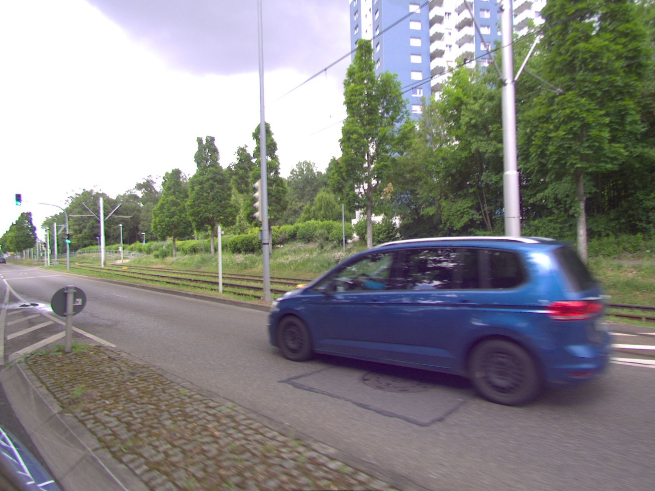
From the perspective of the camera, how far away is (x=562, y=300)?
3.56 meters

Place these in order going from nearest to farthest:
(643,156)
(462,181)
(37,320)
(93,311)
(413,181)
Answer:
1. (37,320)
2. (93,311)
3. (643,156)
4. (462,181)
5. (413,181)

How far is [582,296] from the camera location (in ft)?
11.4

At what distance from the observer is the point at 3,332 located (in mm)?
8741

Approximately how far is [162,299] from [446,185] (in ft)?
58.2

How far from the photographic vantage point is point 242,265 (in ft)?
98.1

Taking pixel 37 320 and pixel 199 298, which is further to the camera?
pixel 199 298

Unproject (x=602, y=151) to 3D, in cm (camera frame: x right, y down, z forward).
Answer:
(817, -271, 1193)

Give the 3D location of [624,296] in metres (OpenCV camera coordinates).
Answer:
(2.48, 0.41, 3.36)

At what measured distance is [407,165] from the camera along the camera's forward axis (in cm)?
2352

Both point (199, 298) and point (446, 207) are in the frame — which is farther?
point (446, 207)

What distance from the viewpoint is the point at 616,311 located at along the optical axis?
3.33 metres

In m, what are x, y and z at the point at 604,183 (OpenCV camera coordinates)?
(12.27, -2.67, 17.82)

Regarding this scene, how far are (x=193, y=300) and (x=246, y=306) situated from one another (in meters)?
3.18

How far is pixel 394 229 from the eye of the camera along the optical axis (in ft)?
86.5

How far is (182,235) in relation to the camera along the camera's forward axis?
43.7 m

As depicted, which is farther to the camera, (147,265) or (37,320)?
(147,265)

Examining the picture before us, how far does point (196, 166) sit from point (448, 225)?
23.9m

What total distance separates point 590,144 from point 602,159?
571 millimetres

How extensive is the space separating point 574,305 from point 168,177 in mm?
45420

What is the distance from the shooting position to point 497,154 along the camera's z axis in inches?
719

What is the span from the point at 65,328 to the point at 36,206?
108 ft

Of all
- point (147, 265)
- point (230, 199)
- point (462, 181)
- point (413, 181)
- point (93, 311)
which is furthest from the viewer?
point (147, 265)
